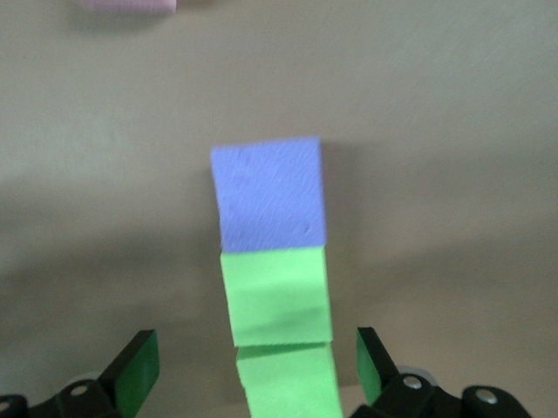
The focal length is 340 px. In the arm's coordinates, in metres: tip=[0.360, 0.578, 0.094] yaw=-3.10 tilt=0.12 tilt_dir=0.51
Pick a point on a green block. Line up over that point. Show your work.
Green block: pixel (275, 296)
Spot straight below the gripper: (269, 297)
Gap right in the picture ≈ 0.004 m
Gap up in the picture ≈ 0.001 m
Picture right, in the arm's axes = (cos(yaw), sin(yaw)) = (cos(-3.10), sin(-3.10)) = (-0.999, -0.042)
Picture up, in the arm's axes = (-sin(yaw), cos(yaw)) = (0.042, -0.999)
Move = gap right × picture right + gap up × picture up = 0.004 × (-0.999, -0.042) + 0.001 × (0.042, -0.999) = (-0.004, -0.001) m
Target = tip + move = (0.360, 0.578) + (-0.004, -0.001) = (0.356, 0.577) m
Length of the move = √((-0.004)² + (-0.001)²) = 0.004 m
Lined up before the move (within 0.02 m)? 0.004 < 0.02, so yes
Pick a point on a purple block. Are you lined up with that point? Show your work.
Purple block: pixel (268, 194)
Spot straight below the gripper: (269, 297)
Gap right in the picture ≈ 0.002 m
Gap up in the picture ≈ 0.063 m
Picture right, in the arm's axes = (cos(yaw), sin(yaw)) = (cos(-3.10), sin(-3.10)) = (-0.999, -0.042)
Picture up, in the arm's axes = (-sin(yaw), cos(yaw)) = (0.042, -0.999)
Move = gap right × picture right + gap up × picture up = 0.002 × (-0.999, -0.042) + 0.063 × (0.042, -0.999) = (0.001, -0.063) m
Target = tip + move = (0.360, 0.578) + (0.001, -0.063) = (0.361, 0.515) m
Length of the move = √(0.001² + (-0.063)²) = 0.063 m
Lined up (within 0.02 m)? 0.063 ≥ 0.02, so no
